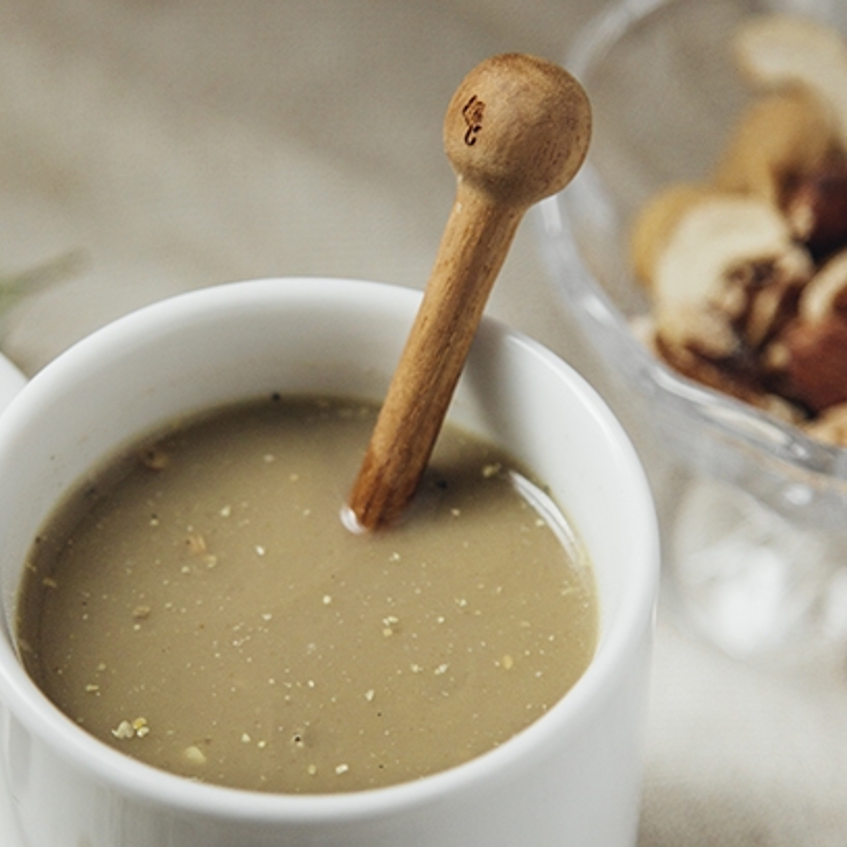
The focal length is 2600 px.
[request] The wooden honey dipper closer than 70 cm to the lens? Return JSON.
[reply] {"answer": true}
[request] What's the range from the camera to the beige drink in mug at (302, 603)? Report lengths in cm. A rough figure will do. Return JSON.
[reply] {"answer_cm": 30}
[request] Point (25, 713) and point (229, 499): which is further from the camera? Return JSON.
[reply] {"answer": "point (229, 499)"}
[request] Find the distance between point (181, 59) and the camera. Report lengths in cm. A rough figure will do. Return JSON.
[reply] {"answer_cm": 48}
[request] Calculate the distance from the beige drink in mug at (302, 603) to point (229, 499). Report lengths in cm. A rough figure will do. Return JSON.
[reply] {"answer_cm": 2}
